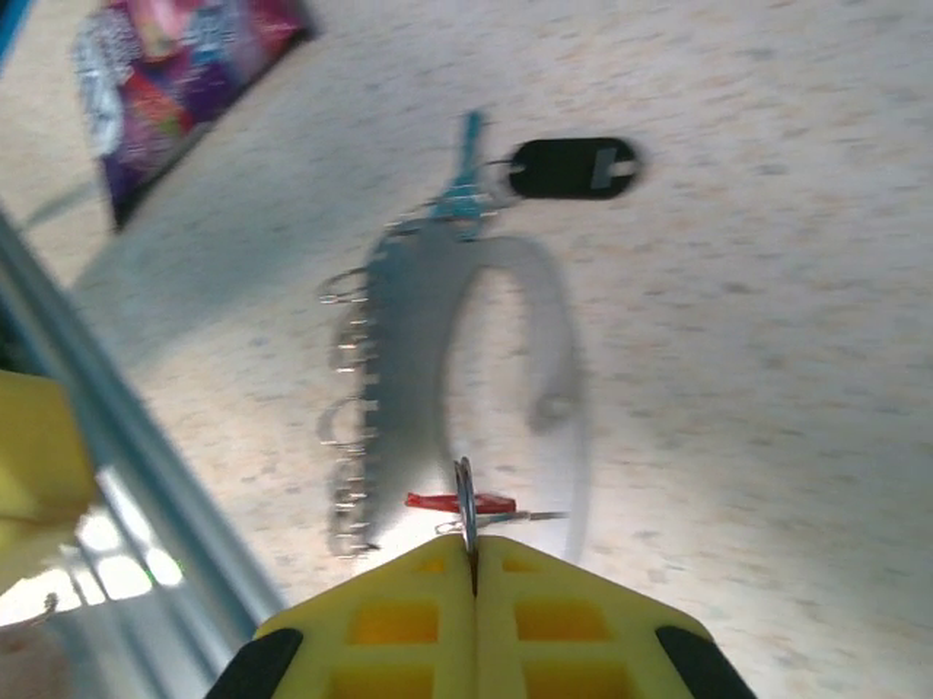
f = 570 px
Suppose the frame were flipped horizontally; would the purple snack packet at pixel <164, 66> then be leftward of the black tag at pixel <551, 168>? no
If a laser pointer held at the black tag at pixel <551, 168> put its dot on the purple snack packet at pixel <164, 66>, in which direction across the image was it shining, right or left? left
